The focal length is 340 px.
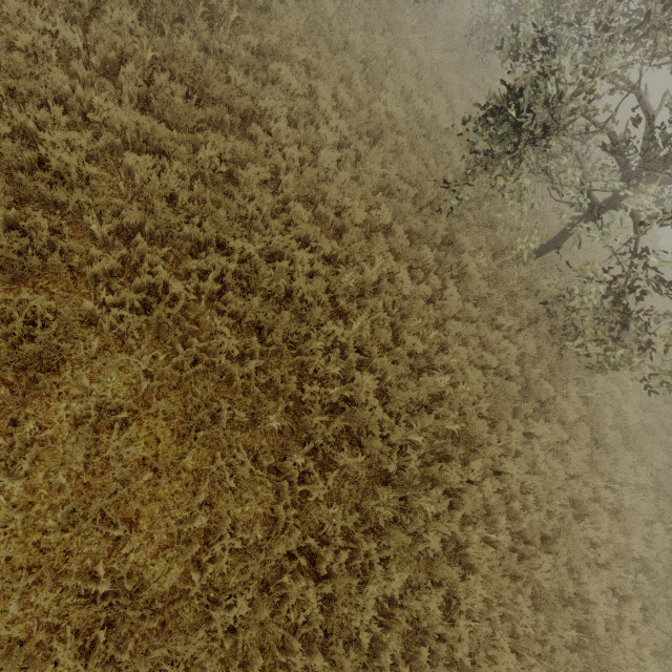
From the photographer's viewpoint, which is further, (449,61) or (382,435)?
(449,61)

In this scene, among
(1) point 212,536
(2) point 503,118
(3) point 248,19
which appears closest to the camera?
(1) point 212,536

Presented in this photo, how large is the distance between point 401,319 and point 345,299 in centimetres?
136

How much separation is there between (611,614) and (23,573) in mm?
9982

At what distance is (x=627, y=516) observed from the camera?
848 centimetres

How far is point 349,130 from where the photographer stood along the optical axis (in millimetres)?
8578

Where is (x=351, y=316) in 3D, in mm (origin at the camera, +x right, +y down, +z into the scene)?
(298, -381, 6582)

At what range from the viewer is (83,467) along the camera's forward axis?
12.6 ft

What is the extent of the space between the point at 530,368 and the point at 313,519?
284 inches

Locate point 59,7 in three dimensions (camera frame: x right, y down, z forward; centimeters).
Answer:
(-458, -544, 557)

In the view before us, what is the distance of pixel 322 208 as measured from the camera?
23.4 feet

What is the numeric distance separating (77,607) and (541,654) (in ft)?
23.5

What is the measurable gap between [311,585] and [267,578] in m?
0.58

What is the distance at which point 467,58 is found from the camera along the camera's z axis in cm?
1544

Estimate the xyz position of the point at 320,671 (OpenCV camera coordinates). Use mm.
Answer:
(-189, 4158, 4164)

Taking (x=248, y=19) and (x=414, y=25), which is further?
(x=414, y=25)

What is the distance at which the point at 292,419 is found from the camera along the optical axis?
531 cm

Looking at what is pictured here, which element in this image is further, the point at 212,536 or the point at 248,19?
the point at 248,19

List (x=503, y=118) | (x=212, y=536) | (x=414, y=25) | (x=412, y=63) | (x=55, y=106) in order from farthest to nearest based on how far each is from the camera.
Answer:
(x=414, y=25) > (x=412, y=63) > (x=503, y=118) > (x=55, y=106) > (x=212, y=536)

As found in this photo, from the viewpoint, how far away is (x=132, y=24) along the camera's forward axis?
6000 mm

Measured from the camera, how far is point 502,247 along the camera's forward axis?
10.5m

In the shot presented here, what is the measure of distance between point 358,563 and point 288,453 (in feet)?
6.13

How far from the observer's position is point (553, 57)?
6.24 meters
